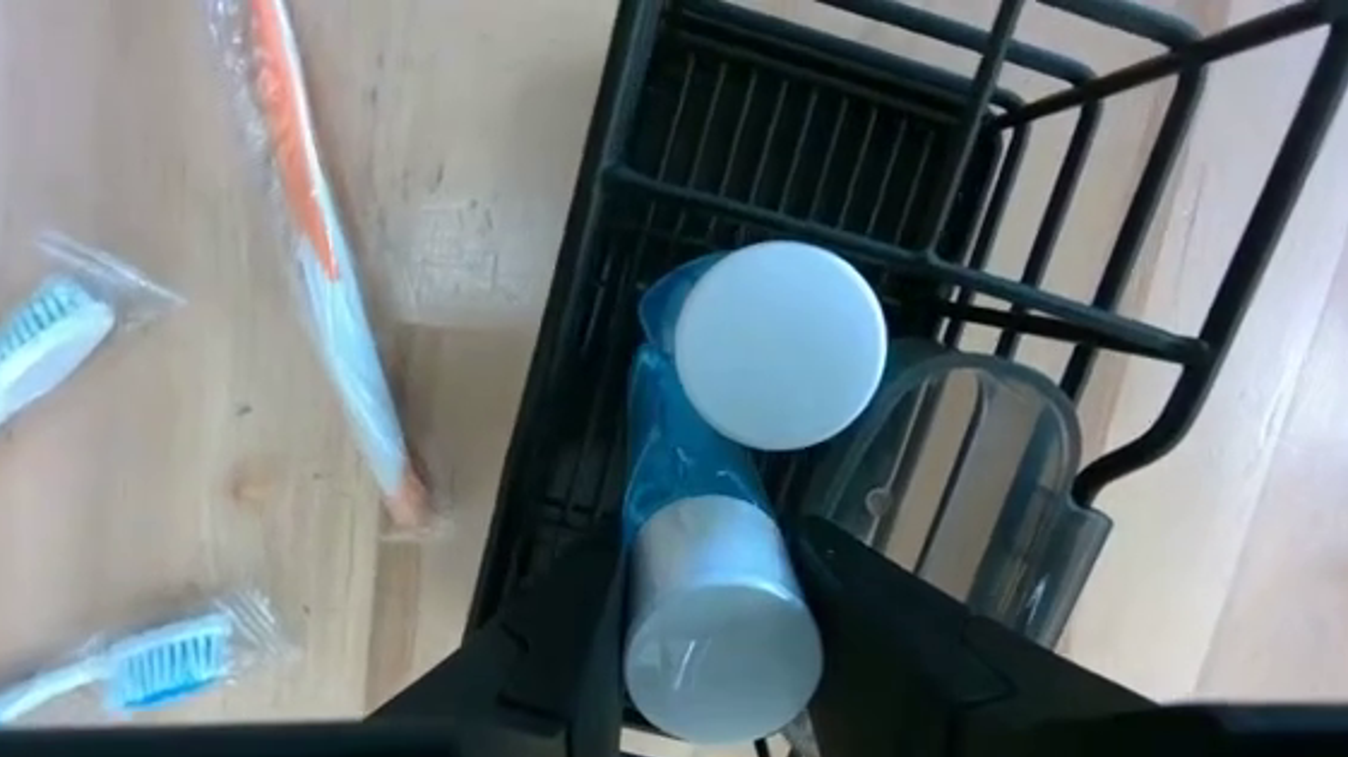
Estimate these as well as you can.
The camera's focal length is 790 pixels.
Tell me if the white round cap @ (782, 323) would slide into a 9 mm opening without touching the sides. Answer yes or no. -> no
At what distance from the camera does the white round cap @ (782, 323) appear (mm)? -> The camera depth at the white round cap @ (782, 323) is 81 mm.
